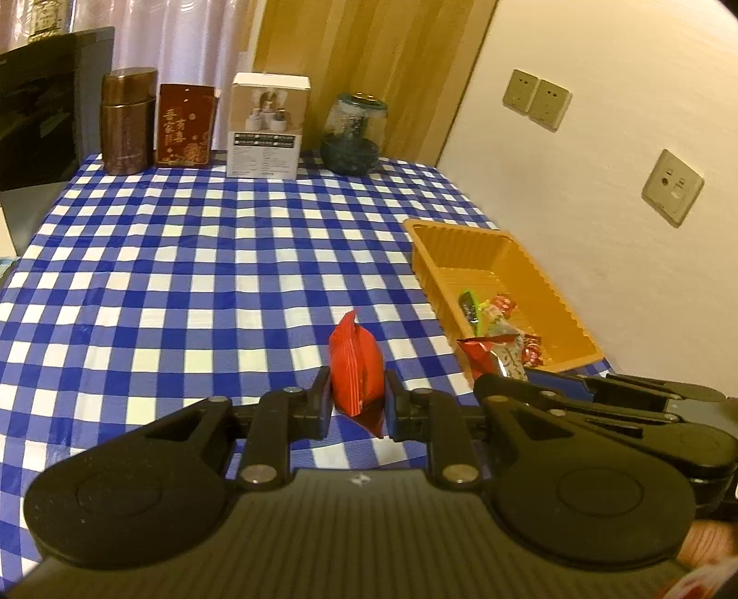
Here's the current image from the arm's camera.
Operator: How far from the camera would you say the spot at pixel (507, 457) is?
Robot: 7.0 cm
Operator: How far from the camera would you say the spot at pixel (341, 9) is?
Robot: 51.6 cm
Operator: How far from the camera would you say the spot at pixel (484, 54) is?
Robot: 64.6 cm
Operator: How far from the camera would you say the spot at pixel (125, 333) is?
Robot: 29.7 cm
